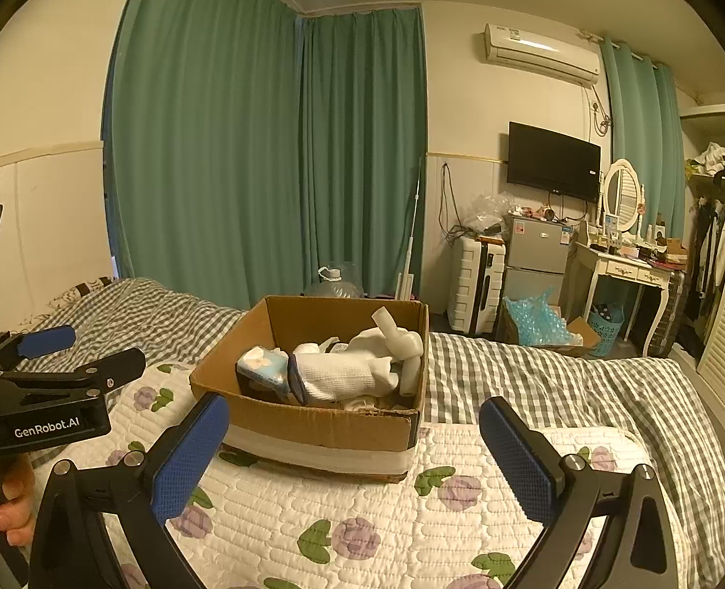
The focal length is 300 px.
In this picture, how far from the camera is the point at <149, 323>, in mm? Just the number.
531
What's the range from the camera to the point at <452, 359>, in mm? Just the number.
434
Please give distance of the point at <412, 453> from the point at <326, 157>. I need it in mm. Just the number.
2184
So which is further, the point at <412, 453> or the point at <110, 226>?
point at <110, 226>
